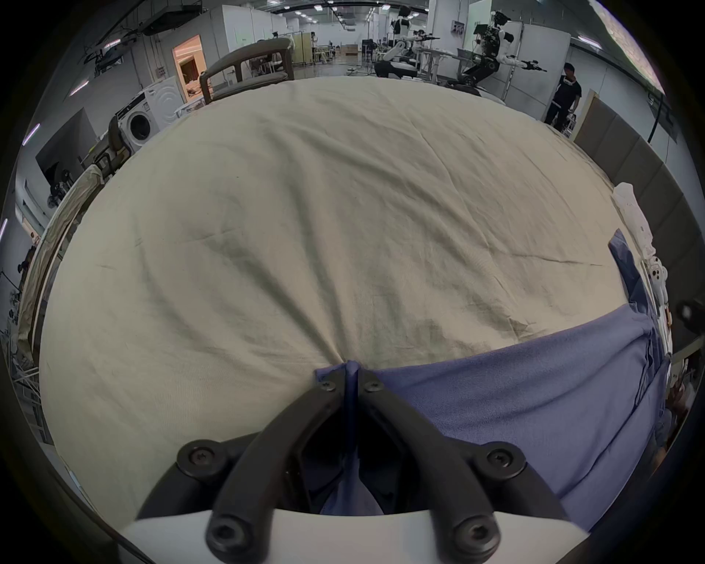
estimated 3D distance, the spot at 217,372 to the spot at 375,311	9.5 cm
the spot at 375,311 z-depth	11.0 cm
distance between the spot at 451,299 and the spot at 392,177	11.5 cm
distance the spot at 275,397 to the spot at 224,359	3.7 cm
